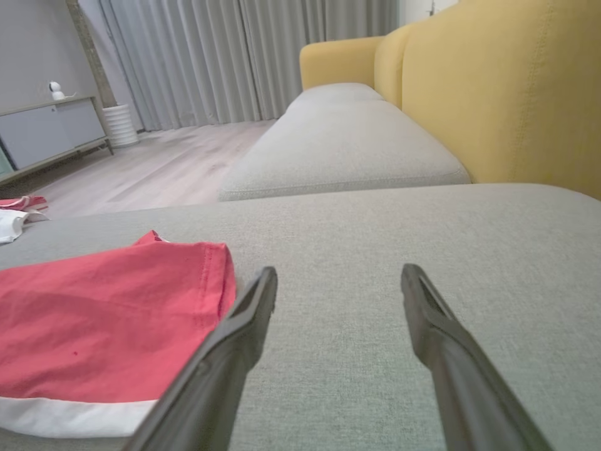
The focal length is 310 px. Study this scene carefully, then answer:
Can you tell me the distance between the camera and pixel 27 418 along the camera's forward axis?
0.187 meters

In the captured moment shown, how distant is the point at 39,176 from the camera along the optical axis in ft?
8.466

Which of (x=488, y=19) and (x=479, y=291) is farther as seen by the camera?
(x=488, y=19)

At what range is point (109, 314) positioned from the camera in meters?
0.229

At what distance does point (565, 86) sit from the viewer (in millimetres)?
449

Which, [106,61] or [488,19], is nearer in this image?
[488,19]

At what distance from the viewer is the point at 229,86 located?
3.650m

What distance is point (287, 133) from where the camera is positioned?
3.147ft

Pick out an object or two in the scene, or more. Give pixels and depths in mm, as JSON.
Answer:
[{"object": "garment", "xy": [90, 326], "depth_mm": 227}]

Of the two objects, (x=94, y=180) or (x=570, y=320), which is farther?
(x=94, y=180)

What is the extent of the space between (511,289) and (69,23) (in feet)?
13.239

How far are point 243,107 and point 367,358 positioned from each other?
3876 millimetres

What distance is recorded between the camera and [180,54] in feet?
11.700

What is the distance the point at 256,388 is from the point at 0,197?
277.9cm

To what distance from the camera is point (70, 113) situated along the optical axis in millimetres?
2524

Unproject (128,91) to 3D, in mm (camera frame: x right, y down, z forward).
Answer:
(-1929, -1503, 3788)

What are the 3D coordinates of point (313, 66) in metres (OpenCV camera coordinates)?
(0.114, -1.315, 2.664)

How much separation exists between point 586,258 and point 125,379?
1.269 feet
